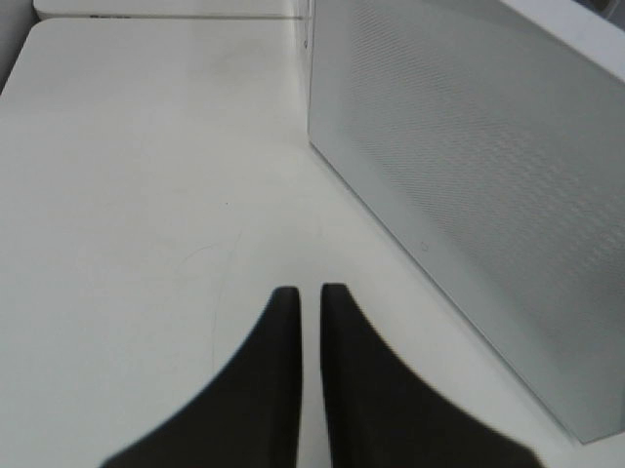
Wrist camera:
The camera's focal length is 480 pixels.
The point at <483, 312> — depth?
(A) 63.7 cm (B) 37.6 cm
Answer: B
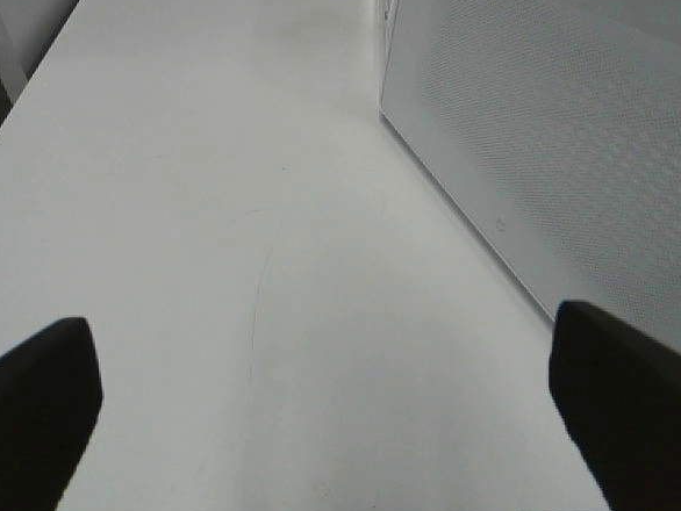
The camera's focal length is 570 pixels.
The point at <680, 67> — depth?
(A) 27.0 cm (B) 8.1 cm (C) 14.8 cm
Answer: A
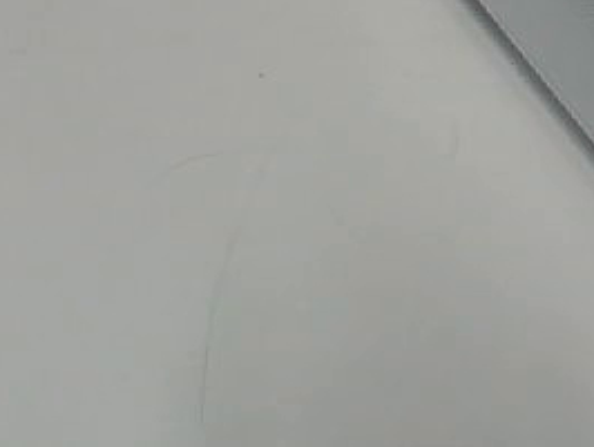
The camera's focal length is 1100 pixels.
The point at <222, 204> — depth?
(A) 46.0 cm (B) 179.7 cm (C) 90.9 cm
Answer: A
